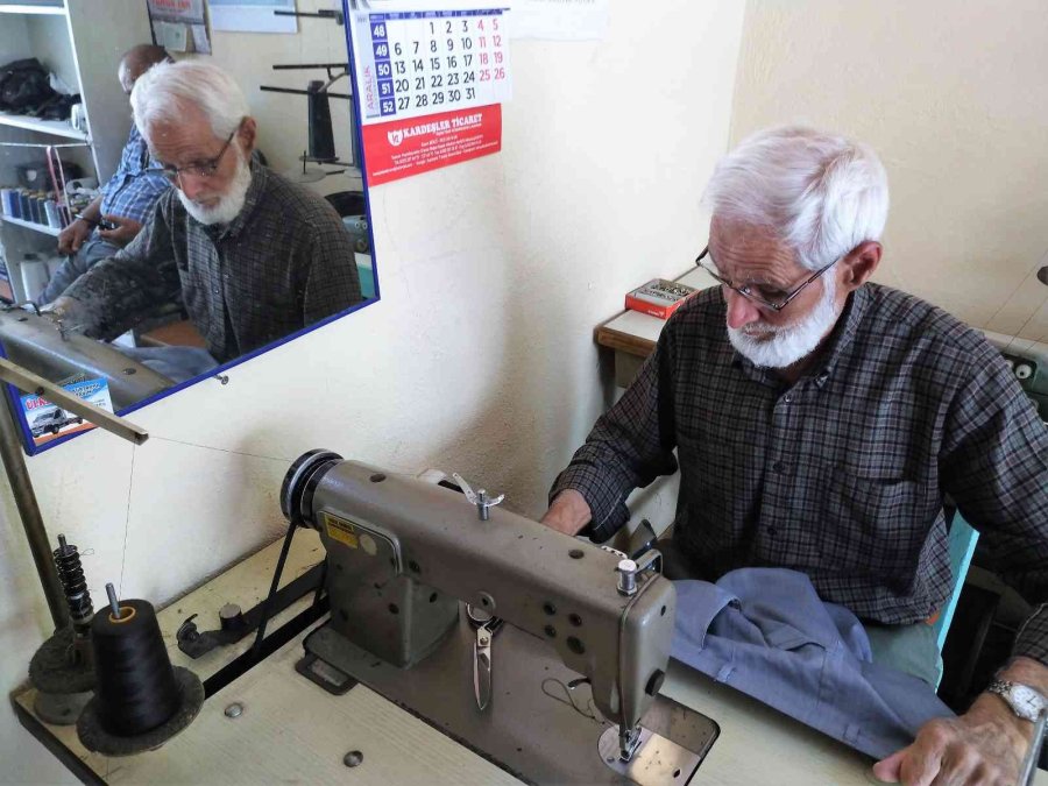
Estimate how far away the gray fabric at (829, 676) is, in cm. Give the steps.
Endpoints: (678, 580), (949, 715)
Actual size: about 37.7 cm
Apparent size = sqrt((949 - 678)^2 + (715 - 580)^2) = 303 px
Focal length: about 830 px
Depth = focal length * actual size / apparent size = 830 * 37.7 / 303 = 103.3 cm
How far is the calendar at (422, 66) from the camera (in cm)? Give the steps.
Endpoints: (357, 66), (508, 66)
Actual size: about 22.9 cm
Apparent size = 508 - 357 = 151 px
Depth = focal length * actual size / apparent size = 830 * 22.9 / 151 = 125.9 cm
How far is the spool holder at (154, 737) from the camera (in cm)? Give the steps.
Endpoints: (78, 737), (204, 693)
Actual size: about 14.8 cm
Apparent size = sqrt((204 - 78)^2 + (737 - 693)^2) = 133 px
Depth = focal length * actual size / apparent size = 830 * 14.8 / 133 = 92.4 cm
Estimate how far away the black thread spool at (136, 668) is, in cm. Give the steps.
Endpoints: (108, 605), (141, 735)
Actual size: about 14.3 cm
Apparent size = sqrt((141 - 108)^2 + (735 - 605)^2) = 134 px
Depth = focal length * actual size / apparent size = 830 * 14.3 / 134 = 88.6 cm
